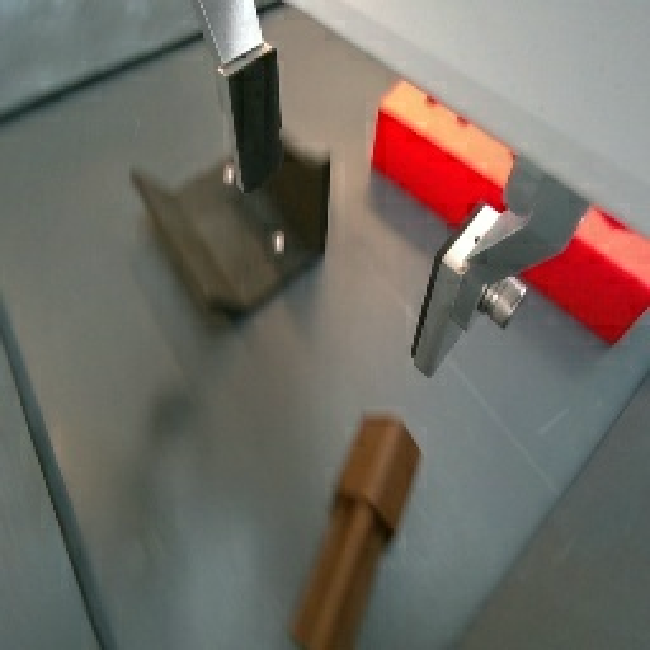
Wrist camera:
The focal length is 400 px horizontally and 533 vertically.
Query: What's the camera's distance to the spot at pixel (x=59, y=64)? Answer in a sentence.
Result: Its depth is about 39.7 cm.
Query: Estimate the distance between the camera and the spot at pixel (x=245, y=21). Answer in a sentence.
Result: The camera is 14.5 cm from the spot at pixel (x=245, y=21).
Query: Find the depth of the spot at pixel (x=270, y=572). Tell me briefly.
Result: About 22.6 cm.
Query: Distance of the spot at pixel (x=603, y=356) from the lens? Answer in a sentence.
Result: It's 29.4 cm away.
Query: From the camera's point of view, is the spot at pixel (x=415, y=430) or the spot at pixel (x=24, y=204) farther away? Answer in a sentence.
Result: That's the spot at pixel (x=24, y=204).
